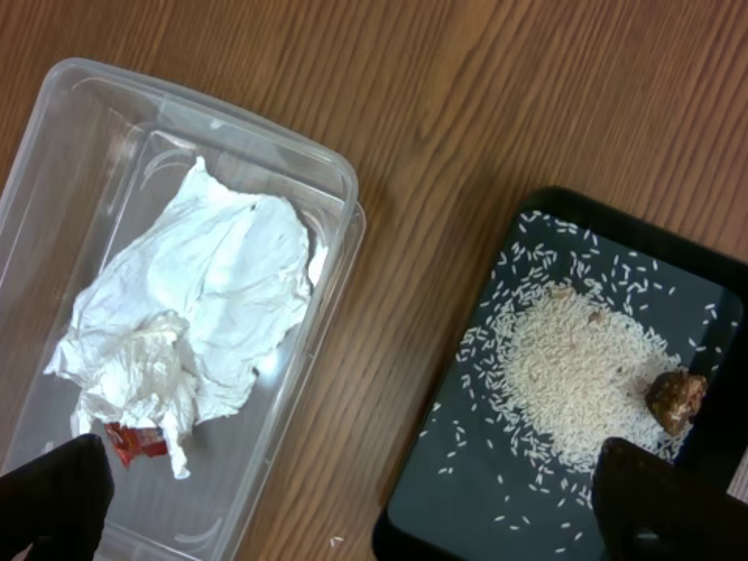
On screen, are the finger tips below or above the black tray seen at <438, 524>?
above
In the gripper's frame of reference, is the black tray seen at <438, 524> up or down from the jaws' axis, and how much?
down by 24.1 cm
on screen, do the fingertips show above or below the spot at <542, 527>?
above
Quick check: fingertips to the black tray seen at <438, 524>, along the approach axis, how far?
18.6 cm
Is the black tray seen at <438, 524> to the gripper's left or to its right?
right
